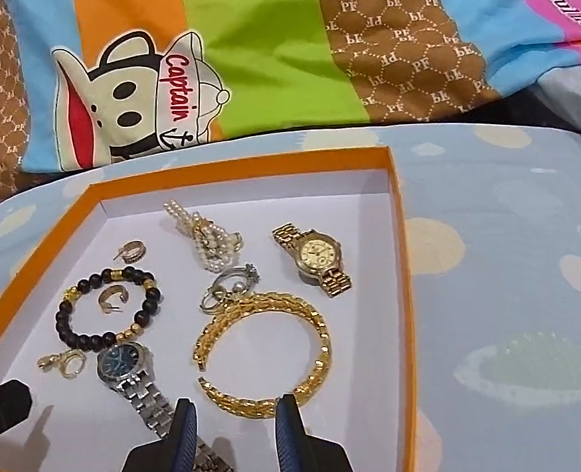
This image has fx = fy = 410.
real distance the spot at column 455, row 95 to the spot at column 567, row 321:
0.283 m.
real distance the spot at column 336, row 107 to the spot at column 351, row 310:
0.289 m.
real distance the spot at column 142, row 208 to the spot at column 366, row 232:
0.157 m.
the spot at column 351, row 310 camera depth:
0.177 m.
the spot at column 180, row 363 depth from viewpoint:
0.168 m.
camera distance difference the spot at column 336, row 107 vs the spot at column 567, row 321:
0.262 m.
